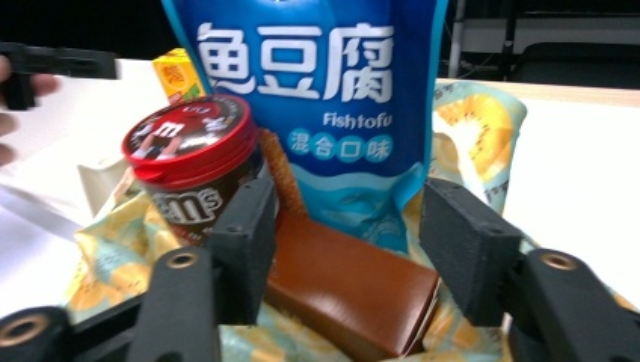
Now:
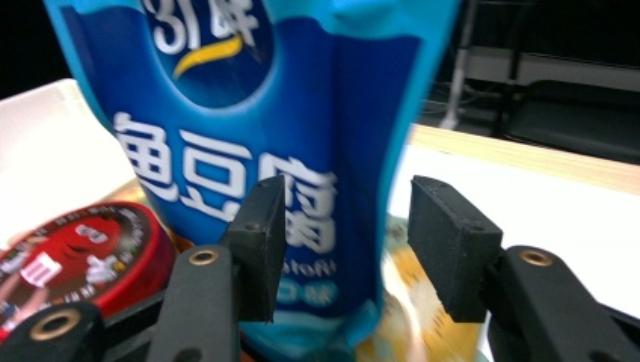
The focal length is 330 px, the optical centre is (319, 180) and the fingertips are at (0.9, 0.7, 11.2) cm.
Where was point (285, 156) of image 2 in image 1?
[353, 24]
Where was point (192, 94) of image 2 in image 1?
out of view
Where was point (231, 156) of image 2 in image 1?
[304, 37]
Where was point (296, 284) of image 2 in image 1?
[361, 139]
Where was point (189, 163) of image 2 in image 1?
[266, 53]
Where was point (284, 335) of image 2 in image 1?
[346, 202]
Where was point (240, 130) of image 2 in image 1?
[312, 12]
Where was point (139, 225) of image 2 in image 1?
[232, 103]
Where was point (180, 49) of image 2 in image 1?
out of view
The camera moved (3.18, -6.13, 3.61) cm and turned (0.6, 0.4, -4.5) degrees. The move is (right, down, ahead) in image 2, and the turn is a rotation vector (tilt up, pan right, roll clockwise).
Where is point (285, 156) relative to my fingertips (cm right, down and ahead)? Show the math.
Match in image 1: (353, 24)
Lens distortion: small
Corrected for the turn = (353, 24) rotated by (-0.6, -0.4, 4.5) degrees = (362, 31)
Disparity in y = 31 - 156 = -125 px
Pixels from centre = 31 - 180 = -149 px
Depth = (focal length * move down - pixels from centre * move ahead) / disparity = (330 * (-6.13) - (-149) * 3.61) / (-125) = (-2022.9 - (-537.89)) / (-125) = -1485.01 / (-125) = 11.9 cm
Right of the camera = (x - centre x) * depth / focal length = (285 - 319) * 11.9 / 330 = -1.2 cm
Down from the camera = (y - centre y) * depth / focal length = (156 - 180) * 11.9 / 330 = -0.9 cm
From the fingertips = (right, down, depth) - fingertips = (-1.2, -0.9, 11.9) - (0.9, 0.7, 11.2) = (-2.1, -1.6, 0.7) cm
Between the fingers? maybe
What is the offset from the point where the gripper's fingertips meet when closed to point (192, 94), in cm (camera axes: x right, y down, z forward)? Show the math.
Match in image 1: out of view, so can't triangulate
Depth: about 13.1 cm
Right of the camera = (x - centre x) * depth / focal length = (192 - 319) * 13.1 / 330 = -5.0 cm
Down from the camera = (y - centre y) * depth / focal length = (94 - 180) * 13.1 / 330 = -3.4 cm
From the fingertips = (right, down, depth) - fingertips = (-5.0, -3.4, 13.1) - (0.9, 0.7, 11.2) = (-5.9, -4.1, 1.9) cm
Between the fingers? no
